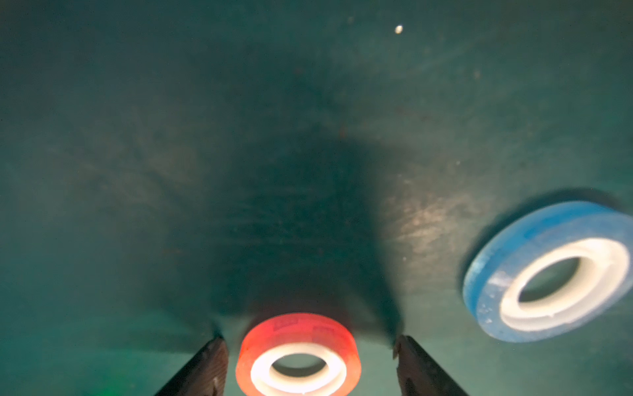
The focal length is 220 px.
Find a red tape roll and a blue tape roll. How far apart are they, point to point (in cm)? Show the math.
Red tape roll: at (293, 333), depth ~ 8.3 cm
Blue tape roll: at (568, 223), depth ~ 6.7 cm
Gap in the image plane ~ 9.4 cm
Depth gap = 8.3 - 6.7 = 1.6 cm
Total distance = sqrt(gap in the image plane**2 + depth gap**2) = sqrt(9.4**2 + 1.6**2) = 9.5 cm
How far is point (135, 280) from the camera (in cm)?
7.5
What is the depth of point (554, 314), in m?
0.086
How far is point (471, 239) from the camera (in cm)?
7.3
